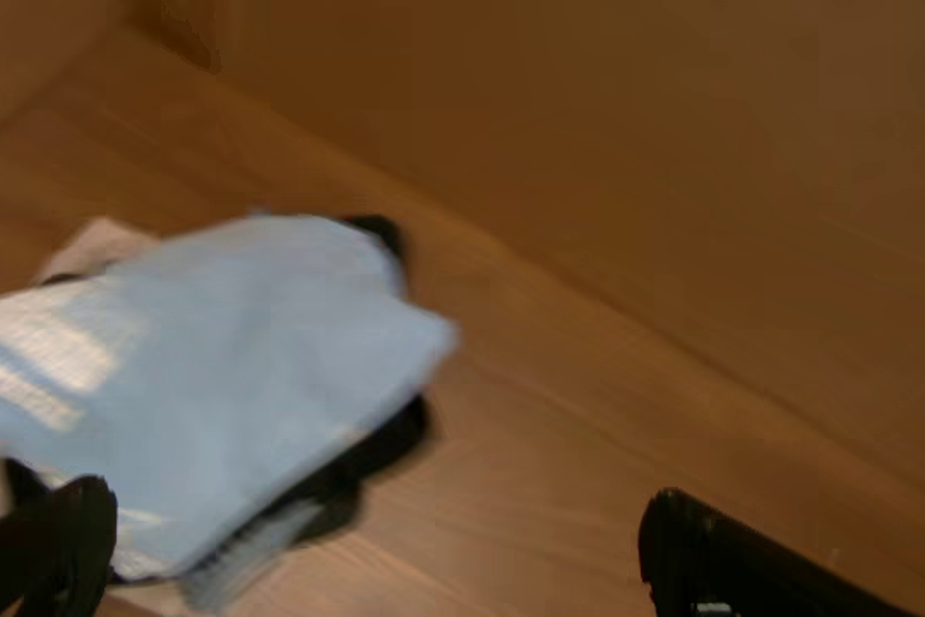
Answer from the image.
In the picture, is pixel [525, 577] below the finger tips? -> Yes
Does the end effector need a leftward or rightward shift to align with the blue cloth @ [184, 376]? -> Left
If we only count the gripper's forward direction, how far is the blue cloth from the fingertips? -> 179 mm
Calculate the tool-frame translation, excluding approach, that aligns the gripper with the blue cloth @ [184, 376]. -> 105 mm left, 89 mm down
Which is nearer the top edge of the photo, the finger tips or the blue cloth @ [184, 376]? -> The blue cloth @ [184, 376]
